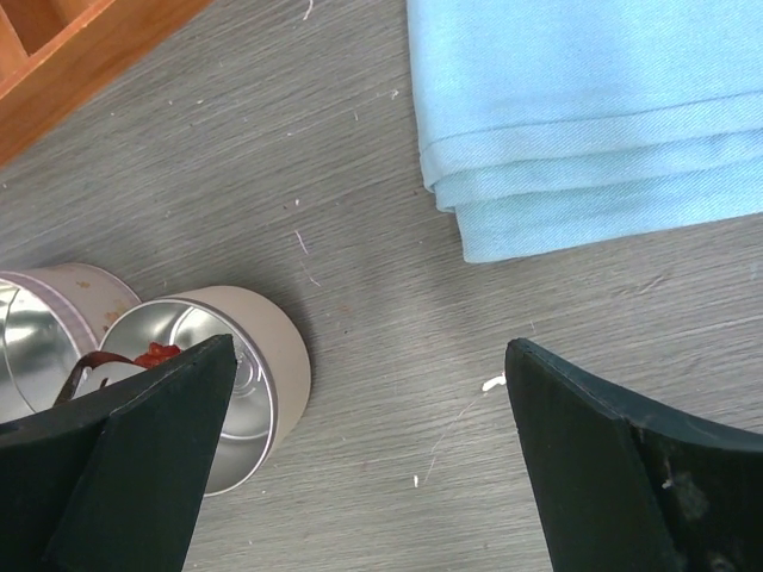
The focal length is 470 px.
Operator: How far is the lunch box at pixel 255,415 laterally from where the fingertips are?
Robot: 3.1 inches left
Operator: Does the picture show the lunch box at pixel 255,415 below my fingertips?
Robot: Yes
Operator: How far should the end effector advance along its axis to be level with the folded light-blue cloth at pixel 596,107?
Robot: About 4.5 inches
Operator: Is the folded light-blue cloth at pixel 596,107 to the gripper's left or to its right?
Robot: Right
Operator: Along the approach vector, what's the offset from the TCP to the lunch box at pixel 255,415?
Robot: About 2.2 inches
